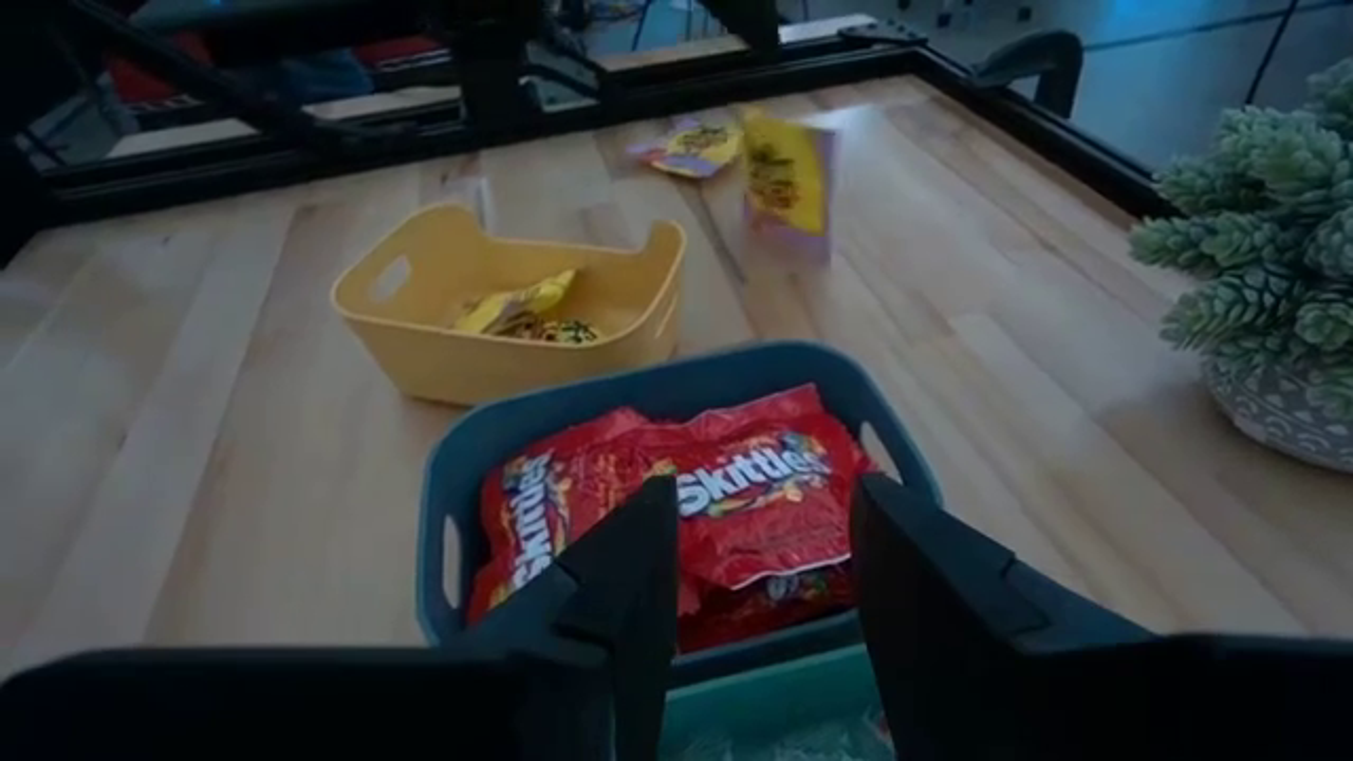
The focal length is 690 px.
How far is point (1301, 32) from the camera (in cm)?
286.6
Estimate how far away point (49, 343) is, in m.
0.404
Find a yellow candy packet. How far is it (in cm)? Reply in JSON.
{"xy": [787, 149], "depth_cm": 38.7}
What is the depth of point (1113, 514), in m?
0.262
